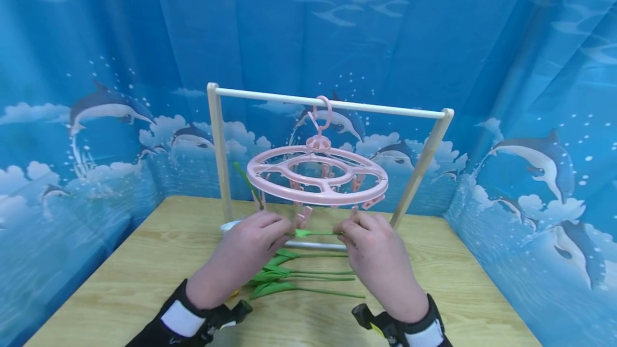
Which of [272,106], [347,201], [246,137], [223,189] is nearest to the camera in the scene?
[347,201]

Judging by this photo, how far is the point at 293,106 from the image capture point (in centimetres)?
60.0

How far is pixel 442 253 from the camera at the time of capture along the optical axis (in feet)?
2.283

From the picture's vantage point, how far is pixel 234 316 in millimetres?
337

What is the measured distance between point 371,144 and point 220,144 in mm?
398

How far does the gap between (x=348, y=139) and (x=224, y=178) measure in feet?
1.142

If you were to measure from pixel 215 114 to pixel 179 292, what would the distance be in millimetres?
318

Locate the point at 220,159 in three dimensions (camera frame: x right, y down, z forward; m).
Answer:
(-0.184, -0.032, 0.476)

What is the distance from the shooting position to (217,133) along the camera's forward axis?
44.6 centimetres

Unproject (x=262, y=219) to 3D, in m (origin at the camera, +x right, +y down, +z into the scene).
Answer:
(-0.071, 0.077, 0.345)

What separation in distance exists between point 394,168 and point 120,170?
2.474 ft

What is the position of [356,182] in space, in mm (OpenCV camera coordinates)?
(120, 25, 589)

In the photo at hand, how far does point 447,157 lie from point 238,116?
1.992 ft

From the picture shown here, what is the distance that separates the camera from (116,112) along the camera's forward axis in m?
0.527

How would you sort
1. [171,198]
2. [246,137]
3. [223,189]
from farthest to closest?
[171,198]
[246,137]
[223,189]

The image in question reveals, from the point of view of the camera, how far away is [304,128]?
0.635 m

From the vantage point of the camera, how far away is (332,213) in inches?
30.51

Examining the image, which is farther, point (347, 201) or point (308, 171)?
point (308, 171)

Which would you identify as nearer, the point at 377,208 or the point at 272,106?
the point at 272,106

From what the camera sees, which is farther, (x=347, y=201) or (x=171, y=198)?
(x=171, y=198)

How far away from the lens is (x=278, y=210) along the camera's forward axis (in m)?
0.787

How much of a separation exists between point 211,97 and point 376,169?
35.8 centimetres

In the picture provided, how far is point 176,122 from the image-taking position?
2.033ft
